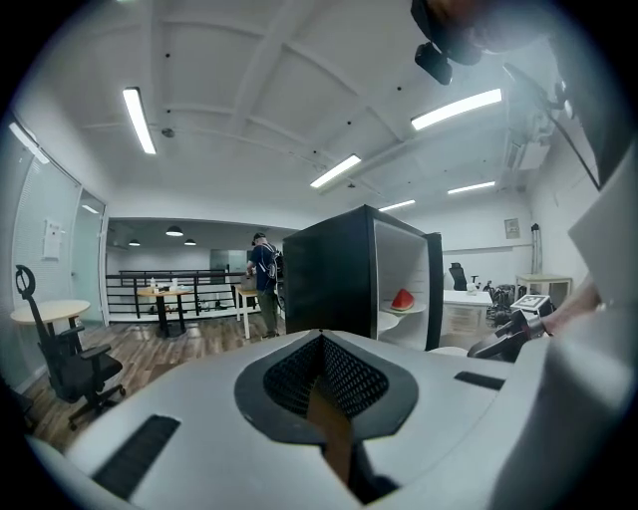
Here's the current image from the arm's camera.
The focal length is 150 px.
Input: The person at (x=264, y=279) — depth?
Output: 6.5 feet.
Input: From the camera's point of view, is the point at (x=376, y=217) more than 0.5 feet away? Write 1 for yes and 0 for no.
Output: 1
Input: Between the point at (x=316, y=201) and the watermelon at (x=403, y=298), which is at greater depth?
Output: The point at (x=316, y=201).
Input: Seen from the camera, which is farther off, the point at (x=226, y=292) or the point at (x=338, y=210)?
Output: The point at (x=338, y=210).
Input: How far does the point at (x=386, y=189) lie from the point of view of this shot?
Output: 13.4 feet.
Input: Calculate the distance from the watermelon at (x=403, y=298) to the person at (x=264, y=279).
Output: 6.1 feet.
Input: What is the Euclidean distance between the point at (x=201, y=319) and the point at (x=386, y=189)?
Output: 19.3 feet.
